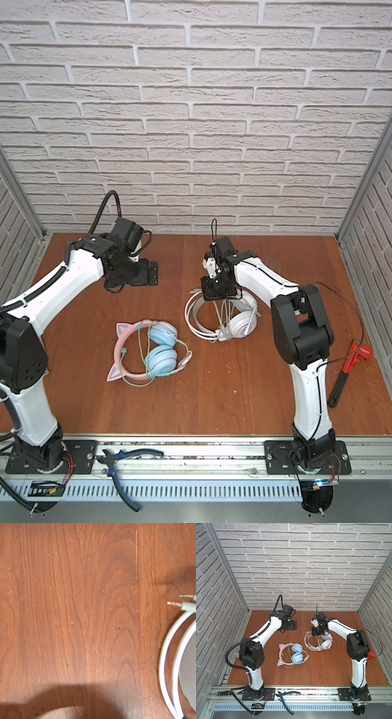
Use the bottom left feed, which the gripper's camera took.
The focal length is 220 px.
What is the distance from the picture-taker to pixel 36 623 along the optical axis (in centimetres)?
23.7

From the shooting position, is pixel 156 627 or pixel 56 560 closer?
pixel 56 560

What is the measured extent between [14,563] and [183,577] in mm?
199

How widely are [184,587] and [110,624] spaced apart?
0.100 metres

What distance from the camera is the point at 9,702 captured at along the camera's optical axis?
23.8cm

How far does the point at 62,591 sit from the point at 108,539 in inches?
3.05

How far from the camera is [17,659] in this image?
23.6 cm

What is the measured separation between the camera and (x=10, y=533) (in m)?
0.221

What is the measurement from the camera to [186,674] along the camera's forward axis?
0.265 meters

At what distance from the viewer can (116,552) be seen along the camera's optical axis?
0.827 ft

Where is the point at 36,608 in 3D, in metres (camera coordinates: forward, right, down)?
(0.235, -0.069, -0.013)

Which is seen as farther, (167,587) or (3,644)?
(167,587)

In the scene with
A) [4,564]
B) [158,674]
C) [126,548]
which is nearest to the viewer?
[4,564]

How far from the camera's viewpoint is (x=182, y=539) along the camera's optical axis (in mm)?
271

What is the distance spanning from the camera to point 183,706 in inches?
11.52

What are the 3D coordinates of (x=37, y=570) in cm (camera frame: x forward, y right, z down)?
(23.2, -6.8, -5.2)

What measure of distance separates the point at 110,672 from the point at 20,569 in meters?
0.151

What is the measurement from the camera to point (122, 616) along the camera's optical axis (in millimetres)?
261

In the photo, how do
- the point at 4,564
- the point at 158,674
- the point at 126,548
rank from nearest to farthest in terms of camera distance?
the point at 4,564 → the point at 126,548 → the point at 158,674

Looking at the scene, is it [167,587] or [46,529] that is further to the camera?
[167,587]

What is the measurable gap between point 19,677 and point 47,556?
0.422 ft

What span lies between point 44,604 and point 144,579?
11.9cm

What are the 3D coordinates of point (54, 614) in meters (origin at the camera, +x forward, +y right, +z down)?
(0.241, -0.049, -0.006)
